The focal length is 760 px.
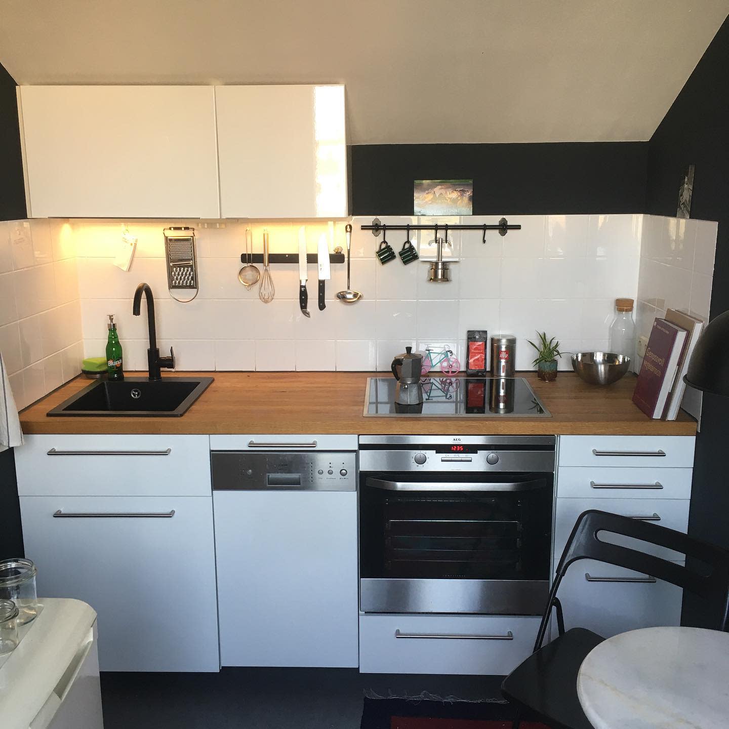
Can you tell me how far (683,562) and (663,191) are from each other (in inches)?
52.8

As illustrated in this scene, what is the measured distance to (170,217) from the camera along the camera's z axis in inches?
108

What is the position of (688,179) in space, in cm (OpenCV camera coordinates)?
(110, -62, 257)

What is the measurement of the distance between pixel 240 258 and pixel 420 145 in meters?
0.86

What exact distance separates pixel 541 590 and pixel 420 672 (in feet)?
1.71

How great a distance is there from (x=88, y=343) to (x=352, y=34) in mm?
1651

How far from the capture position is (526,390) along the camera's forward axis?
2.89 meters

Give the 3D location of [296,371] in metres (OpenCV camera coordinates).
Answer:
(-0.28, 0.03, 3.20)

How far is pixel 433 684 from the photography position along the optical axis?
2.74m

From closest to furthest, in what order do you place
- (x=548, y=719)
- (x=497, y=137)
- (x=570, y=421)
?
(x=548, y=719), (x=570, y=421), (x=497, y=137)

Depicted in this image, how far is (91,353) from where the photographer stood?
10.5ft

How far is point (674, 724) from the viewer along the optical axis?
4.59 ft

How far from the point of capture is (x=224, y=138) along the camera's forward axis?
2.66 metres

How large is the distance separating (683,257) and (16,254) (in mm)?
2290

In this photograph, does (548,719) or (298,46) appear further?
(298,46)

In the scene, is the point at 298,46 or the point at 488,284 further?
the point at 488,284

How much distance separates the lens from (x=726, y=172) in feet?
7.50

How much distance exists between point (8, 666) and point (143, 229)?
6.33 feet

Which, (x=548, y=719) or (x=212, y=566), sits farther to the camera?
(x=212, y=566)

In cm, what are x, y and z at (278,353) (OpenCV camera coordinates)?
(-36, -5, 319)

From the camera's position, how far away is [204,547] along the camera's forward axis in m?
2.61

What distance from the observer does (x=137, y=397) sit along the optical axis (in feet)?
10.1

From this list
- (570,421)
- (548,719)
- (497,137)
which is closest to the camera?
(548,719)
